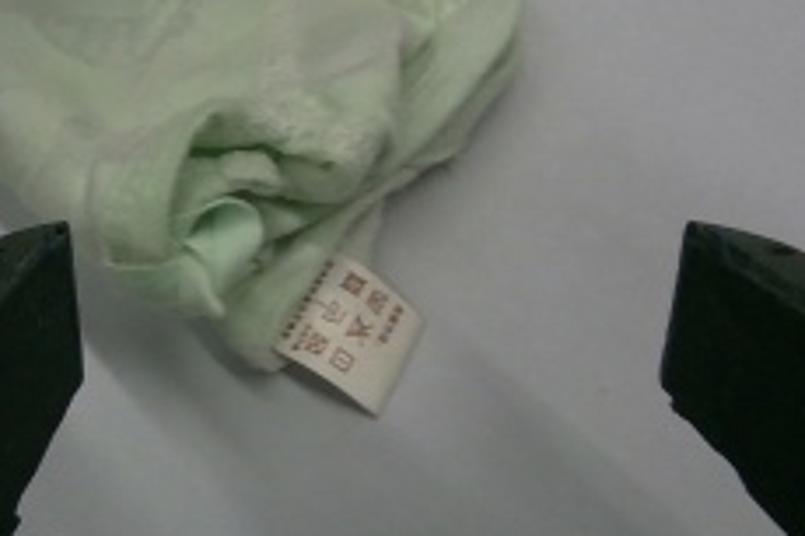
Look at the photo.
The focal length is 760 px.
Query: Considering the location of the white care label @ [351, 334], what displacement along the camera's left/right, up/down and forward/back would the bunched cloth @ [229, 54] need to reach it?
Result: right: 22 mm, down: 51 mm, back: 21 mm
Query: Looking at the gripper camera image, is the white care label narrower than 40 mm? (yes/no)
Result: yes
